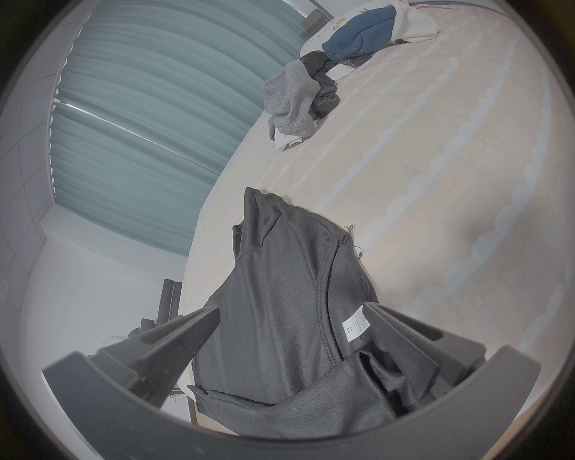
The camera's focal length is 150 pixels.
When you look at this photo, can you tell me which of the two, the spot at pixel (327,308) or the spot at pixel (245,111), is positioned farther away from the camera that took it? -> the spot at pixel (245,111)
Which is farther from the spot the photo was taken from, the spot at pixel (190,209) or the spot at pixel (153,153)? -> the spot at pixel (190,209)
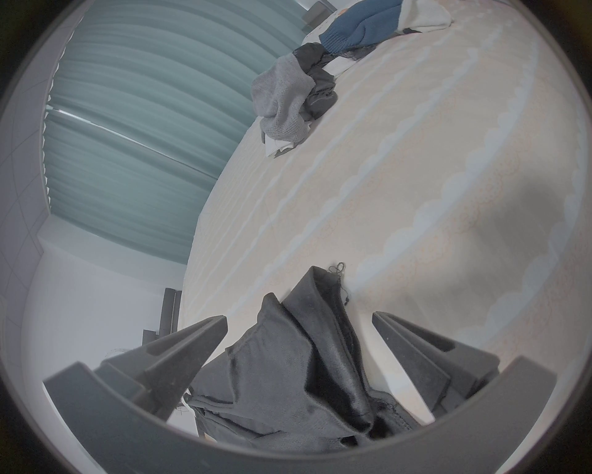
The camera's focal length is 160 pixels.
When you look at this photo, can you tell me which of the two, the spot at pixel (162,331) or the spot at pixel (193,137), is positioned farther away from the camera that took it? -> the spot at pixel (162,331)
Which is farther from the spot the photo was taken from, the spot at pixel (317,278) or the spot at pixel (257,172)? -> the spot at pixel (257,172)
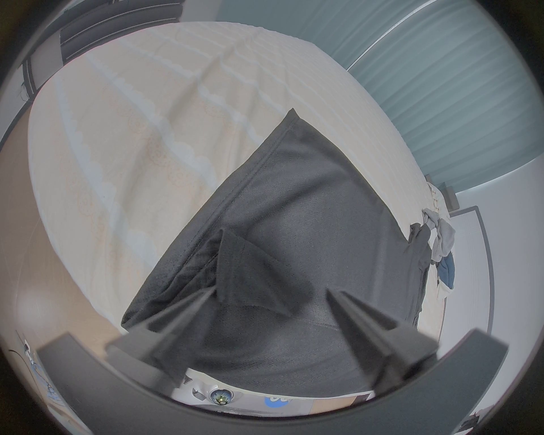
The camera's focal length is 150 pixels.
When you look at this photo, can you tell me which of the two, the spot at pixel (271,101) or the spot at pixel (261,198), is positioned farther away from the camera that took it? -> the spot at pixel (271,101)
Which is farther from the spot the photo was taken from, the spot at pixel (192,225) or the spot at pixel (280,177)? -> the spot at pixel (280,177)
